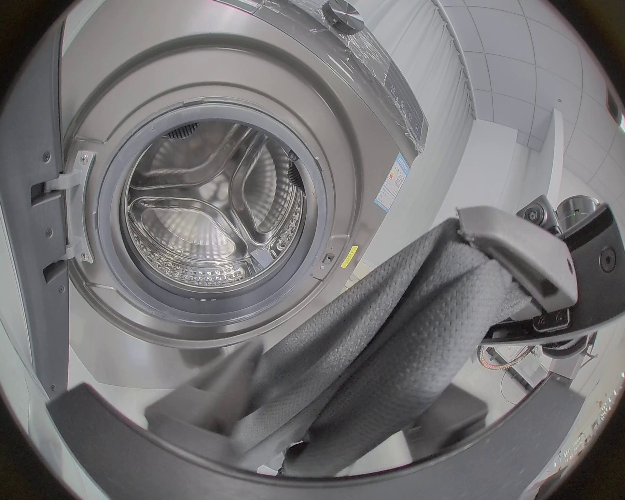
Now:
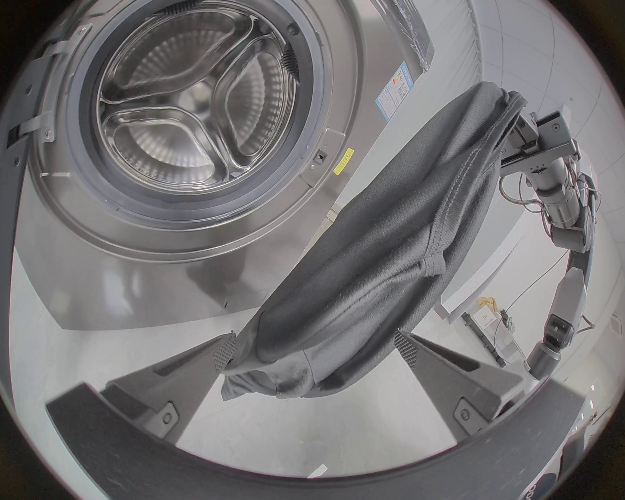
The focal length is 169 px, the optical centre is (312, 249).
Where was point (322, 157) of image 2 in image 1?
[330, 258]
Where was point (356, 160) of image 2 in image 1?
[360, 251]
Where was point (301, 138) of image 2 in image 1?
[311, 251]
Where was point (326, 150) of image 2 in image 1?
[333, 252]
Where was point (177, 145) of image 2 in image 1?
[199, 227]
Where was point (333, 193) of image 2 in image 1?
[343, 279]
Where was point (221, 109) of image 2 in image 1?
[239, 197]
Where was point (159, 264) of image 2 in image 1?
[197, 349]
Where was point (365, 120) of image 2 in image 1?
[366, 219]
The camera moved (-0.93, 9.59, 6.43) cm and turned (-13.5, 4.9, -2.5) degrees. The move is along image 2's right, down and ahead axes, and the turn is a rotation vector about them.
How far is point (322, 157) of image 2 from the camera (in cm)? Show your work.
Same point in image 1: (330, 258)
Lens distortion: too large to triangulate
Estimated depth: about 26.6 cm
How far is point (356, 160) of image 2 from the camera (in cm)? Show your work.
Same point in image 1: (360, 251)
Lens distortion: too large to triangulate
Estimated depth: about 30.6 cm
